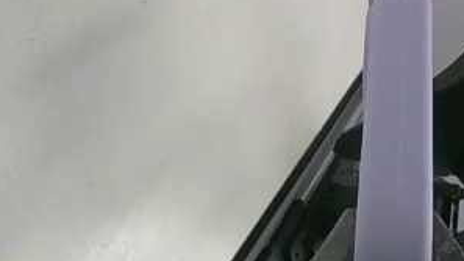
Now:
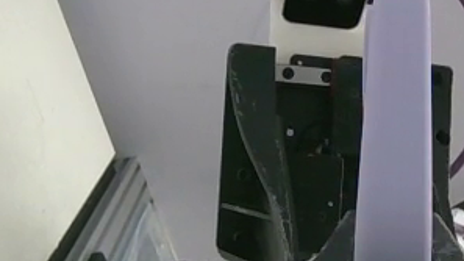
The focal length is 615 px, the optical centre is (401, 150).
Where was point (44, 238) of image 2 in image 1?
[312, 119]
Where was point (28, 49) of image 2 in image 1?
out of view
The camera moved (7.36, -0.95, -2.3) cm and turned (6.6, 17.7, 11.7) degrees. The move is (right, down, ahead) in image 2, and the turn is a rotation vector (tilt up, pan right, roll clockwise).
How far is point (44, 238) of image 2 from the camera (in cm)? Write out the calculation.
Match in image 1: (312, 119)
Lens distortion: too large to triangulate
Depth: about 59.2 cm
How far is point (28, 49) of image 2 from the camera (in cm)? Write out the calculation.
Match in image 1: out of view, so can't triangulate
Depth: about 62.4 cm
